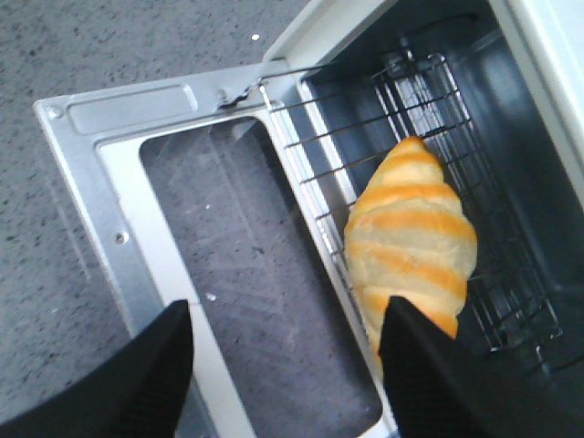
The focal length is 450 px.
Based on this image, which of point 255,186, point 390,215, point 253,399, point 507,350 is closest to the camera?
point 390,215

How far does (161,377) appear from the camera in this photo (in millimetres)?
88

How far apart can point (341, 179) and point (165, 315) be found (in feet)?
0.770

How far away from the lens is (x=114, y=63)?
0.302 m

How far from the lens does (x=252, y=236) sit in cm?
32.1

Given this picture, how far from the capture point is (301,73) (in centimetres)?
32.4

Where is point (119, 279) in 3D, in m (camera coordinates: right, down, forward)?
(-0.093, 0.037, 0.237)

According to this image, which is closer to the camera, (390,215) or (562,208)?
(390,215)

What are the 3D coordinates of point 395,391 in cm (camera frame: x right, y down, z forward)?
(2.4, 4.4, 10.9)

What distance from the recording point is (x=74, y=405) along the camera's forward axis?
7.0 centimetres

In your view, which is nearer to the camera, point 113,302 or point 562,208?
point 113,302

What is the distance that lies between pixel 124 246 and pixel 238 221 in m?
0.093

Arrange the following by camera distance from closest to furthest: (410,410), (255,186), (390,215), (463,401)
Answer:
(463,401) → (410,410) → (390,215) → (255,186)

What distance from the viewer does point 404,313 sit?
10.1 centimetres

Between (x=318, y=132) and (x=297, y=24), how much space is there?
0.073m

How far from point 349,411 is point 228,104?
233mm

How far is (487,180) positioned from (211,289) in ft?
0.901

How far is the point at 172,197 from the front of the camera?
29.8 cm

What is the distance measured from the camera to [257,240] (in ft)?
1.059

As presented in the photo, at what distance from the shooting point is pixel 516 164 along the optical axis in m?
0.410

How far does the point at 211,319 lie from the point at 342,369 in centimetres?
11.0

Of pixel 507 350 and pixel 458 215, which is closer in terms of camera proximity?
pixel 458 215

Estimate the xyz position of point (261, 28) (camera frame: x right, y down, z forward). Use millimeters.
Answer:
(-28, -151, 374)
